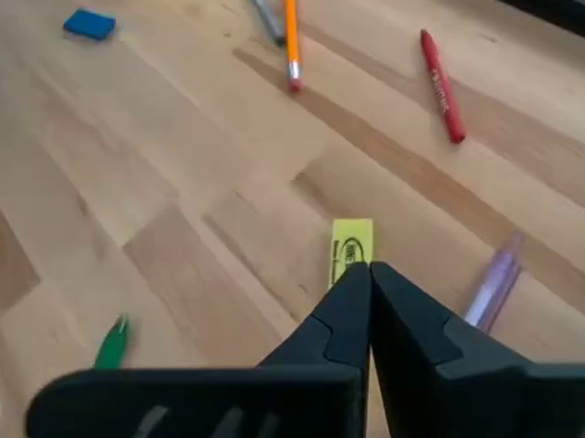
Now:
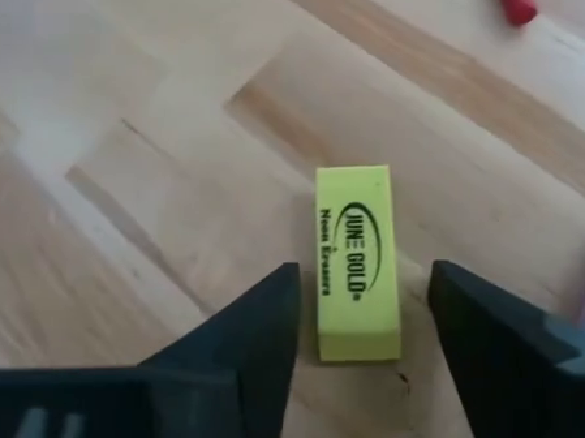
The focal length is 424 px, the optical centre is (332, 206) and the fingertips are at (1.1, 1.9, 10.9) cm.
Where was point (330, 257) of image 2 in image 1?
[336, 265]
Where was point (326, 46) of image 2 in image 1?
[346, 152]
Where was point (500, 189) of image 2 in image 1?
[435, 233]
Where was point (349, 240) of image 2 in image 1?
[347, 257]
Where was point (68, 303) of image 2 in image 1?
[201, 286]
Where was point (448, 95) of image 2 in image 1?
[412, 182]
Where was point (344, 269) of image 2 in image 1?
[343, 271]
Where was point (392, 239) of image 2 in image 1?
[371, 257]
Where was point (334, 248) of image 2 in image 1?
[338, 260]
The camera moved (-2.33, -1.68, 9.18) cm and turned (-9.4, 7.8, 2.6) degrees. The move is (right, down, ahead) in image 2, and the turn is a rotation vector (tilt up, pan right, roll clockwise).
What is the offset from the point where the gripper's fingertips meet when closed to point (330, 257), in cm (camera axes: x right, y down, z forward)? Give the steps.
Same point in image 1: (336, 265)
Lens distortion: small
With the camera's turn undone = (336, 265) rotated by (9.4, -7.8, -2.6) degrees = (279, 196)
Shift in y = 196 − 257 = -61 px
Pixels from centre = 196 − 206 = -10 px
Depth = (focal length × move down − pixels from centre × move ahead) ÷ shift = (424 × (-1.68) − (-10) × 9.18) ÷ (-61) = (-712.32 − (-91.8)) ÷ (-61) = -620.52 ÷ (-61) = 10.2 cm
Right of the camera = (x − centre x) × depth ÷ focal length = (330 − 332) × 10.2 ÷ 424 = 0.0 cm
Down from the camera = (y − centre y) × depth ÷ focal length = (257 − 206) × 10.2 ÷ 424 = 1.2 cm
Offset = (right, down, depth) − fingertips = (0.0, 1.2, 10.2) − (1.1, 1.9, 10.9) = (-1.1, -0.7, -0.7) cm
Would closing now pinch that exact spot? yes
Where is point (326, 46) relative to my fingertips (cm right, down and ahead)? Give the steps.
Same point in image 1: (346, 152)
Lens distortion: small
With the camera's turn undone = (346, 152) rotated by (9.4, -7.8, -2.6) degrees = (283, 79)
Shift in x = 283 − 326 = -43 px
Pixels from centre = 283 − 332 = -49 px
Depth = (focal length × move right − pixels from centre × move ahead) ÷ shift = (424 × (-2.33) − (-49) × 9.18) ÷ (-43) = (-987.92 − (-449.82)) ÷ (-43) = -538.1 ÷ (-43) = 12.5 cm
Right of the camera = (x − centre x) × depth ÷ focal length = (326 − 332) × 12.5 ÷ 424 = -0.2 cm
Down from the camera = (y − centre y) × depth ÷ focal length = (46 − 206) × 12.5 ÷ 424 = -4.7 cm
Offset = (right, down, depth) − fingertips = (-0.2, -4.7, 12.5) − (1.1, 1.9, 10.9) = (-1.3, -6.6, 1.6) cm
Would closing now pinch that exact spot? no
